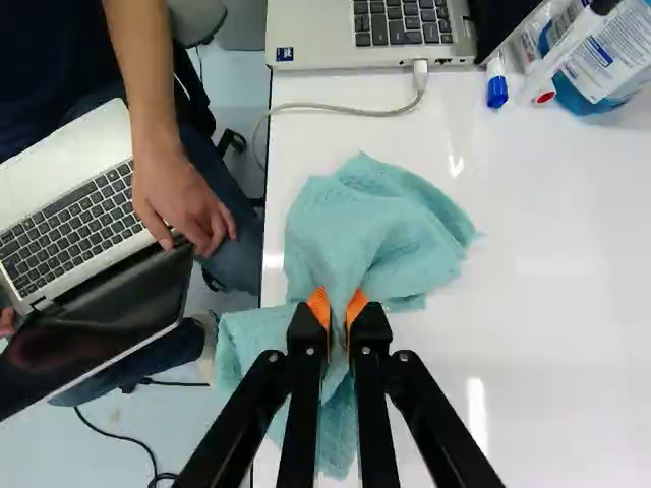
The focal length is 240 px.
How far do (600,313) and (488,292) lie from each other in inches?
3.99

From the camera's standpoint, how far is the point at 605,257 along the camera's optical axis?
0.719 feet

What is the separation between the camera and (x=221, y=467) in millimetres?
81

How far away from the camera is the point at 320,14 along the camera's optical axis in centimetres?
25.8

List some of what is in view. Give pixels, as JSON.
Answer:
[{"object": "green towel", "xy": [381, 225]}]

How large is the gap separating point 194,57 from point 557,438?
1699 mm

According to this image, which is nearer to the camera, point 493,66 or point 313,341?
point 313,341

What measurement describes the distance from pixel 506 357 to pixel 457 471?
0.17 meters

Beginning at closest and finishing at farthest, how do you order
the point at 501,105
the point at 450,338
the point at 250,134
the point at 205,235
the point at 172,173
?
the point at 450,338 < the point at 501,105 < the point at 172,173 < the point at 205,235 < the point at 250,134

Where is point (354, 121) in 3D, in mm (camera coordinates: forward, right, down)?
(248, 20, -135)

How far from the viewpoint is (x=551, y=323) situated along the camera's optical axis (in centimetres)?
20.9

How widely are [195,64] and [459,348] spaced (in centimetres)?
157.1

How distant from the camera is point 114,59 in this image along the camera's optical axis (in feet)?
1.15

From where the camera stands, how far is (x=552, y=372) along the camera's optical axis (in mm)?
202

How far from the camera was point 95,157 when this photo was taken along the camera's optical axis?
353 mm

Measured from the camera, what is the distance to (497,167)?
23.7 cm

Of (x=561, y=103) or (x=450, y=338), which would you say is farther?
(x=561, y=103)

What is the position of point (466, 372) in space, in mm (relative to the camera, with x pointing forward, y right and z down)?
(204, 111, 101)
